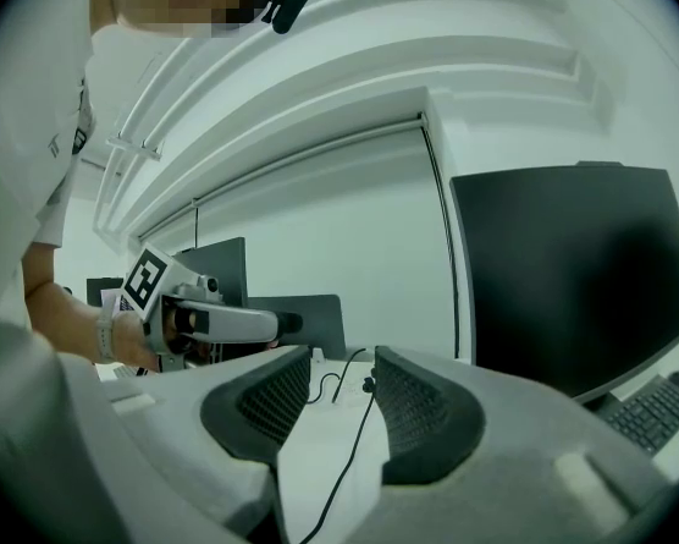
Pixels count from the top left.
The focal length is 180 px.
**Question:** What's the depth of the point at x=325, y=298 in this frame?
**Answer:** about 62.9 cm

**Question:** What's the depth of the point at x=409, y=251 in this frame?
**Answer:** about 76.8 cm

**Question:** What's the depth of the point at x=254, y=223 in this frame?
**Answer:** about 105.5 cm

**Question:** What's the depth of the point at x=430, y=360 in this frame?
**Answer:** about 8.6 cm

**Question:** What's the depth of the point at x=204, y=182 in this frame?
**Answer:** about 106.9 cm

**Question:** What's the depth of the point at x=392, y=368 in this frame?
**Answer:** about 8.9 cm

